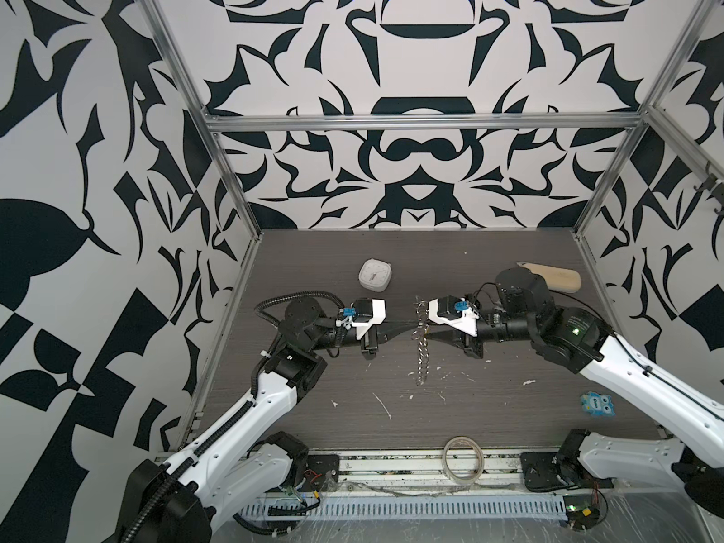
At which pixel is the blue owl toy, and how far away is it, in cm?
(602, 406), 83.3 cm
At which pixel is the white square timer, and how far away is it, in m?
(374, 274), 1.068 m
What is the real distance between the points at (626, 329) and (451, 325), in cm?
78.7
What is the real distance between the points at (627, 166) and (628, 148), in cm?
5.7
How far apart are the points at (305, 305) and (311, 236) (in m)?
0.75
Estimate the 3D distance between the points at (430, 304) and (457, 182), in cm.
69.2
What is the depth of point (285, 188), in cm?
113.8
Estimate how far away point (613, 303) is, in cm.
109.9
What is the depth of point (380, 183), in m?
1.12
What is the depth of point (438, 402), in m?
0.86
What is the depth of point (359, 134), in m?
1.00
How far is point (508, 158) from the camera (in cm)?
106.3
